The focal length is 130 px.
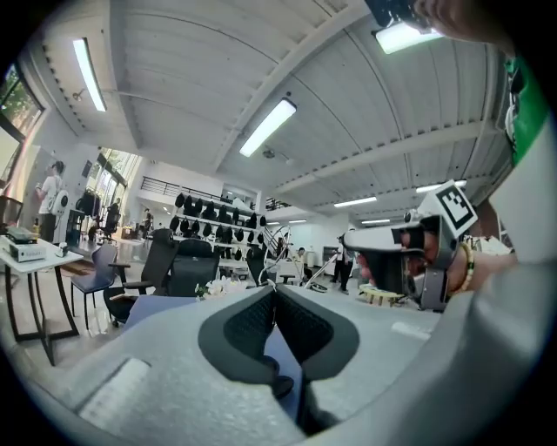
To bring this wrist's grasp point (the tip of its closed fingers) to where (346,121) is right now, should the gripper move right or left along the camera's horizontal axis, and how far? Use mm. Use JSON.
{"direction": "right", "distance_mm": 1008}

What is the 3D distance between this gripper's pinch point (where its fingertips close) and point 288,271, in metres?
3.313

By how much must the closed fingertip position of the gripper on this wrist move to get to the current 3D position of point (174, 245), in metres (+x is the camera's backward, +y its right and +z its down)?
(-0.976, -0.992, 0.183)

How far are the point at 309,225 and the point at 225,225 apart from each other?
4.197 m

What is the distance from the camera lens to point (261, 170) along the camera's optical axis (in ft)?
10.154

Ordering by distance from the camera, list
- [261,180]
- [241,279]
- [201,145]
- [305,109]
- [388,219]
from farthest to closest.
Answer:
[388,219], [261,180], [241,279], [201,145], [305,109]

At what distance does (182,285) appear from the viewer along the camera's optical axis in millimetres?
1035

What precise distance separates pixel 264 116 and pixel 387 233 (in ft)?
7.052

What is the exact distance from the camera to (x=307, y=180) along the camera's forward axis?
10.161ft

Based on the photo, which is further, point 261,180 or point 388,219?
point 388,219

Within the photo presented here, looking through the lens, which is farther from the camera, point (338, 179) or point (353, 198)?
point (353, 198)

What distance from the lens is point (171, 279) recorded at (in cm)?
99.7

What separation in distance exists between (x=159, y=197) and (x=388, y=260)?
800.2 cm

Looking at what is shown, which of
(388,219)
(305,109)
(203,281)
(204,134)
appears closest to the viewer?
(203,281)

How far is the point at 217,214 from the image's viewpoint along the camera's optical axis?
272.7 cm

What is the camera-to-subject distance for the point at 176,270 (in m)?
1.052

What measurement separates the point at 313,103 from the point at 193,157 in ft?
9.029

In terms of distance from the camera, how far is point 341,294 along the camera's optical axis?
291.7 centimetres

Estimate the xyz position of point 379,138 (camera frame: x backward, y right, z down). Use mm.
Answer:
(-1584, 1660, -1335)

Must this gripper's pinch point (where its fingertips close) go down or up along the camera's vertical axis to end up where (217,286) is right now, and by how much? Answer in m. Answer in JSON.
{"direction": "down", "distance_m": 0.215}

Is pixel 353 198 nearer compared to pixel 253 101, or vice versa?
pixel 253 101

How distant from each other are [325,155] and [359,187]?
1670mm

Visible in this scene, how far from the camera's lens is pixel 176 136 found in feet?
6.324

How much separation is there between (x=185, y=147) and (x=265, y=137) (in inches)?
77.53

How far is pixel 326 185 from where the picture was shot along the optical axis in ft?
11.322

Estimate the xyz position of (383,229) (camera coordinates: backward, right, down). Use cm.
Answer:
(-13.6, 13.3, 1.1)

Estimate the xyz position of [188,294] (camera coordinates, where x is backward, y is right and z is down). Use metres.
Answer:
(-1.033, -0.840, 0.713)
